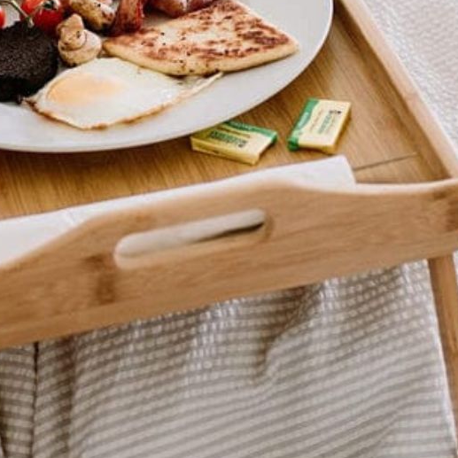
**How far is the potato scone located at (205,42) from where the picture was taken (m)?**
1.332 metres

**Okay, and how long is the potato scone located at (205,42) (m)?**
0.107 metres

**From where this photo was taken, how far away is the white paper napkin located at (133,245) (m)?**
1.216 metres

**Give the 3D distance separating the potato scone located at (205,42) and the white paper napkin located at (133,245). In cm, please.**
16.4 centimetres

